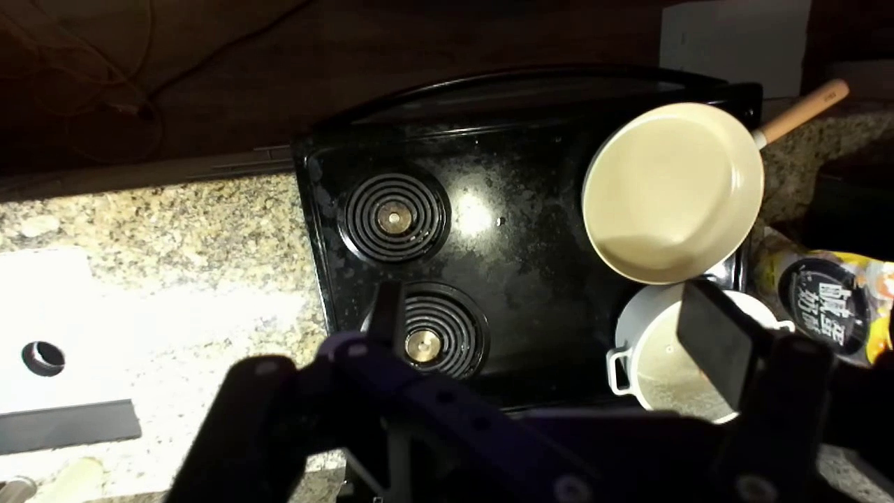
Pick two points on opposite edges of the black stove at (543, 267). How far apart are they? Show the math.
Real span ~ 54.7 cm
Edge pixels: (526, 109), (558, 402)
Span in pixels = sqrt((558 - 526)**2 + (402 - 109)**2) = 295 px
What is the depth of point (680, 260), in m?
0.89
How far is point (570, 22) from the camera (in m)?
1.57
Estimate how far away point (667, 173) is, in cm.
84.9
